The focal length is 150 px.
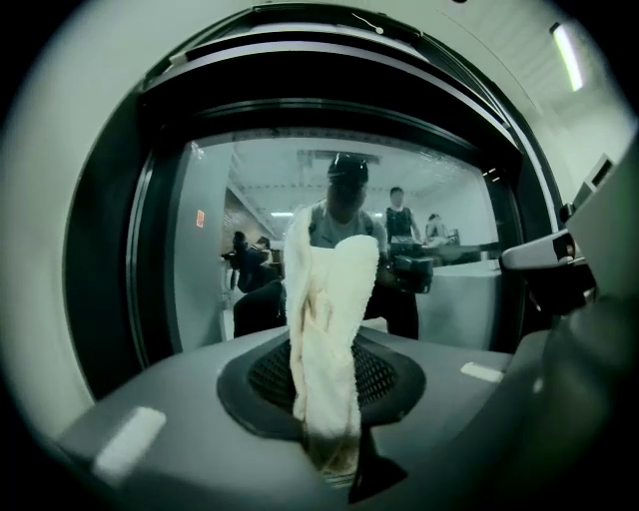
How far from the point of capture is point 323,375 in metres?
0.076

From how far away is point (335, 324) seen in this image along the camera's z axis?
85 millimetres

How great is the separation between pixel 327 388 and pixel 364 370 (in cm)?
2.5

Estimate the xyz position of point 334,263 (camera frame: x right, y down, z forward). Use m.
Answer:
(0.011, 0.007, 0.100)

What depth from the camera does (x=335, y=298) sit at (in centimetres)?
9.2

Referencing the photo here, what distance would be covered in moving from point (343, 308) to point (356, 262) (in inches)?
1.24

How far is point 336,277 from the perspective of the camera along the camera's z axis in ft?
0.318

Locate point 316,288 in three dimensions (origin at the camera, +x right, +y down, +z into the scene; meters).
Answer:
(-0.002, 0.023, 0.095)

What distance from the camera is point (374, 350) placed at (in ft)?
0.228

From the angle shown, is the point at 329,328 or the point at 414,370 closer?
the point at 414,370

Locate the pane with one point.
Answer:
(250, 199)

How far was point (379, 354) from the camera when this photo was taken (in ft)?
0.216

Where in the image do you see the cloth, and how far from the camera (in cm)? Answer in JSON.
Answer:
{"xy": [326, 328], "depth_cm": 8.6}

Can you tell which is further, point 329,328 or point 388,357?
point 329,328

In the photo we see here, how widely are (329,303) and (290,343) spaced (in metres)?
0.037

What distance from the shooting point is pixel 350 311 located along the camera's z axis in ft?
0.293

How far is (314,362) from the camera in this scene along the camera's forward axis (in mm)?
80

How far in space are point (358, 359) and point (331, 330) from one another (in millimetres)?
26
